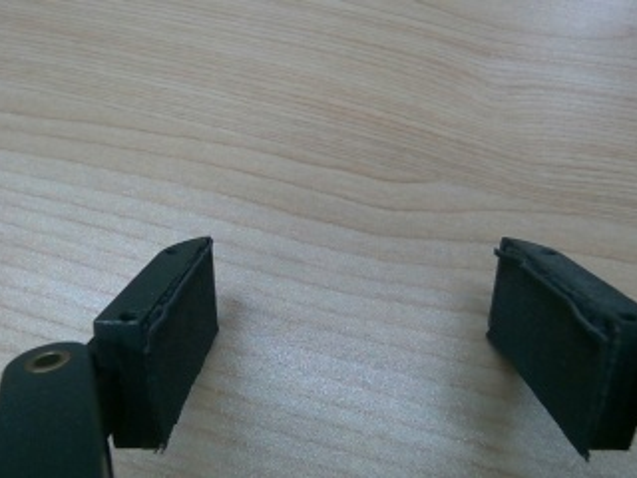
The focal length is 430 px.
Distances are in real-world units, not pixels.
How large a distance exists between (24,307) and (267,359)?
6.3 centimetres

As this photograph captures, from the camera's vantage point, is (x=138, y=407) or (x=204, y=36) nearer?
(x=138, y=407)

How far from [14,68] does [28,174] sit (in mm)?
52

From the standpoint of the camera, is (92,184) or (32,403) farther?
(92,184)

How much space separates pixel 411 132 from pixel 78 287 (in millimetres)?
105

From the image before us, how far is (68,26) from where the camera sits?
0.16 meters

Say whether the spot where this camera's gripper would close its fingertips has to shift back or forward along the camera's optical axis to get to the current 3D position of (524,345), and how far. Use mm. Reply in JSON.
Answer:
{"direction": "back", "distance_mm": 32}

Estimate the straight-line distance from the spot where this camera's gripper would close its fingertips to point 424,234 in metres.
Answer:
0.02

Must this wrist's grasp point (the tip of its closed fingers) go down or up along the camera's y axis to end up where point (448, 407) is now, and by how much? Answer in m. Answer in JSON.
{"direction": "down", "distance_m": 0.031}

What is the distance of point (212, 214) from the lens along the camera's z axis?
0.399 feet

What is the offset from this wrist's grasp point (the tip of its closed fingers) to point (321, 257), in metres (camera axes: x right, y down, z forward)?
(-0.008, -0.001, 0.002)

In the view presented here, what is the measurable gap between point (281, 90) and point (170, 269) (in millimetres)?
91

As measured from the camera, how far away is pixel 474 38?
160mm

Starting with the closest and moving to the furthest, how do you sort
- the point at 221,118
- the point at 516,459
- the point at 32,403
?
the point at 32,403
the point at 516,459
the point at 221,118

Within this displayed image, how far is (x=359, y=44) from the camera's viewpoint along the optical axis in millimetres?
158

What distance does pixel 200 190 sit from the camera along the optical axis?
0.411 ft

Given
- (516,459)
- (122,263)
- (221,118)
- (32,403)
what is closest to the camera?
(32,403)

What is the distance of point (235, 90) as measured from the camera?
0.15 metres

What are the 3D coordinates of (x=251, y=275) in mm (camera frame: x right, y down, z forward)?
(-17, 10, 112)

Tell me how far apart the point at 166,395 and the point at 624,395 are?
68mm

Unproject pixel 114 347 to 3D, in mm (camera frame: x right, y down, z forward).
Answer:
(-29, 15, 60)

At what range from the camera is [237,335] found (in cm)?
10.4

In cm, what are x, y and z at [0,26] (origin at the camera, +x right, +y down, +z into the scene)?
(-12.1, -8.1, 16.3)

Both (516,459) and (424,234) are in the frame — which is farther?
(424,234)

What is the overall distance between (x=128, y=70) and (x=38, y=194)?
0.180 ft

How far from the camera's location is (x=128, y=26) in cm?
16.3

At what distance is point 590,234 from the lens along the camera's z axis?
119 millimetres
